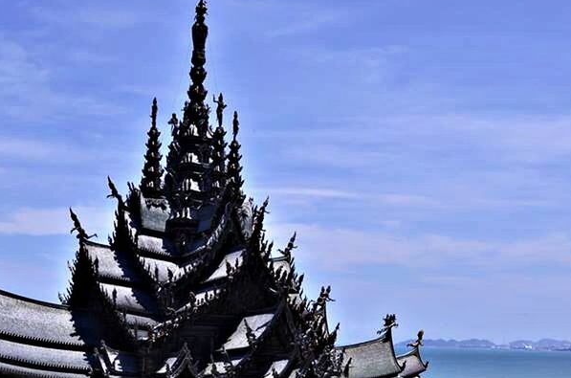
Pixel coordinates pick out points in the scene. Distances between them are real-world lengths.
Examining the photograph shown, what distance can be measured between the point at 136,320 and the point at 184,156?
45.4 feet

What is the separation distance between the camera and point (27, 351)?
40.2m

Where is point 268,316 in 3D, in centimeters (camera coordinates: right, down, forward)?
(-85, 629, 4423)

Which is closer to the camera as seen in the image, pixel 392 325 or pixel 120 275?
pixel 120 275

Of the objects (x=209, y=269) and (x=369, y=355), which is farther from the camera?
(x=369, y=355)

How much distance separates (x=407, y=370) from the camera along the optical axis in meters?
57.5

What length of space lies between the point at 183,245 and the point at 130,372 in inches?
378

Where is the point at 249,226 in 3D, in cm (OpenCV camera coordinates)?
(-217, 223, 5352)

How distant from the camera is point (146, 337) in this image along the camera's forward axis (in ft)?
136

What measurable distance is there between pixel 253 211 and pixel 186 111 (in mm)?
8443

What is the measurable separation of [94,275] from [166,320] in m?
4.57

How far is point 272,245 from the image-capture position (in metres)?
46.4

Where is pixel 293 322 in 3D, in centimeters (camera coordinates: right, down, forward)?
(37, 646, 4352)

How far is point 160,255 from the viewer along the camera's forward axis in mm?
47504

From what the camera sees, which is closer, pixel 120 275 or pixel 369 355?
pixel 120 275

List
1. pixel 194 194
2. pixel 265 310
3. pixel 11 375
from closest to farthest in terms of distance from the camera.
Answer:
pixel 11 375 → pixel 265 310 → pixel 194 194

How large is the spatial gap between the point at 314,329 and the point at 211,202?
30.8 feet

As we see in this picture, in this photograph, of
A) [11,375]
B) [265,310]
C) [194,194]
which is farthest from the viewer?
[194,194]

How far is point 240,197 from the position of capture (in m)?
57.3

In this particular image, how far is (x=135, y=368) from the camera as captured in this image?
41.5 metres

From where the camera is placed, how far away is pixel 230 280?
44.5 meters

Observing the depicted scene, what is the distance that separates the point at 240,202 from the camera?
56116 mm

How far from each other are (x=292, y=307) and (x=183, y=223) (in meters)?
8.42
